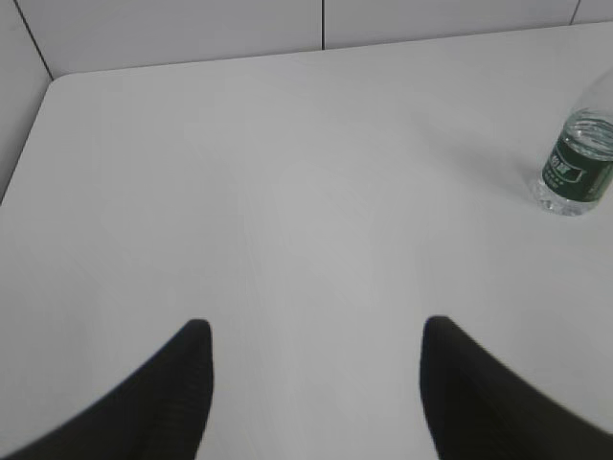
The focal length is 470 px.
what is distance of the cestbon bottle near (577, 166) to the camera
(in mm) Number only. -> 433
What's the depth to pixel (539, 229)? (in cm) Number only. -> 46.4
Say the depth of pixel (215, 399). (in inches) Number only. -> 14.2
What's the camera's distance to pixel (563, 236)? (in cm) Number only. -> 45.7
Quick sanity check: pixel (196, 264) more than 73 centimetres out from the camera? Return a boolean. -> False
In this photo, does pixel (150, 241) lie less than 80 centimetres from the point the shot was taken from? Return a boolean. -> True
